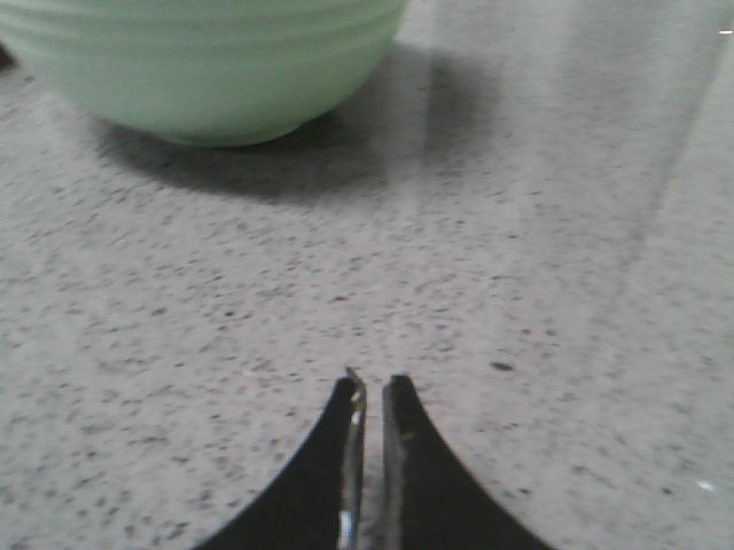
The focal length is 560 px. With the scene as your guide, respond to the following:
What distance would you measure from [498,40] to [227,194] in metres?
0.249

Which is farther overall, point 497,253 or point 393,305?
point 497,253

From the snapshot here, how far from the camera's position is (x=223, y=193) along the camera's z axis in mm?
227

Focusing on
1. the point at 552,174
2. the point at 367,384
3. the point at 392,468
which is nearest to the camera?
the point at 392,468

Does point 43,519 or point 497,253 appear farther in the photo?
point 497,253

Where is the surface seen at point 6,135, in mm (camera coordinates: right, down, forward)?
(-164, -57, 254)

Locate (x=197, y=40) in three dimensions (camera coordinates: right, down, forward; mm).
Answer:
(-56, -71, 181)

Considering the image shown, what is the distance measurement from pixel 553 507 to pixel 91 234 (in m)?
0.173

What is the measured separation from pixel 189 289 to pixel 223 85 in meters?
0.073

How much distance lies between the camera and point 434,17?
0.418 meters

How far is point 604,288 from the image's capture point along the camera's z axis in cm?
19.4

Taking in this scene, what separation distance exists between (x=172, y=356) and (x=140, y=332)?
1.5 cm

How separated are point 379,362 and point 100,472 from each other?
0.247ft

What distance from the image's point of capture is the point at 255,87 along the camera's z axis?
0.202m

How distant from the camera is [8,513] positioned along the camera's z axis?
12.5 cm

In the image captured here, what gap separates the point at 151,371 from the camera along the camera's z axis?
15.7 cm

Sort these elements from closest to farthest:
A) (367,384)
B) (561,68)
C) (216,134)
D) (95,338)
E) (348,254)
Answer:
(367,384), (95,338), (348,254), (216,134), (561,68)

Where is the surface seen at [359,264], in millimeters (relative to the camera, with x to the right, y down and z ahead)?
(-4, 0, 197)

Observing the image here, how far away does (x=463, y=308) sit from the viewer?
7.18 inches

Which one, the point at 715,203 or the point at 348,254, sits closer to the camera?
the point at 348,254

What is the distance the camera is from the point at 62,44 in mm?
187

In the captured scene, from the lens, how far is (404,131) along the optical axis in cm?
27.6

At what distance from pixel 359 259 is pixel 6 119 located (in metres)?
0.191
